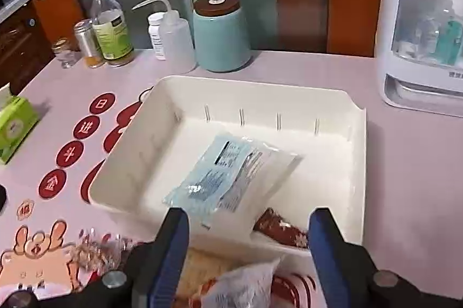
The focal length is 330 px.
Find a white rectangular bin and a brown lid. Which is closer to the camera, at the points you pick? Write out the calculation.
White rectangular bin: pixel (311, 122), depth ≈ 49.7 cm
Brown lid: pixel (221, 3), depth ≈ 58.2 cm
Comparison: 49.7 < 58.2
Closer to the camera: white rectangular bin
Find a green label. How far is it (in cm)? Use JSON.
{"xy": [113, 37], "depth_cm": 65.5}
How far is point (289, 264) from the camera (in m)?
0.33
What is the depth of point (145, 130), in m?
0.47
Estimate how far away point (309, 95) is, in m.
0.46
